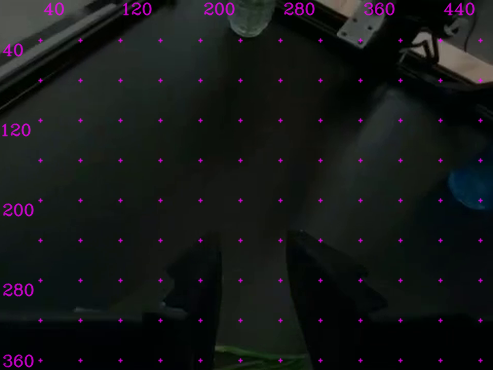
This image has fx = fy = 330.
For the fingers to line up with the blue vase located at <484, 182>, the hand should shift 31.5 cm to the right.
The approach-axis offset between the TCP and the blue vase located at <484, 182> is 29.8 cm.
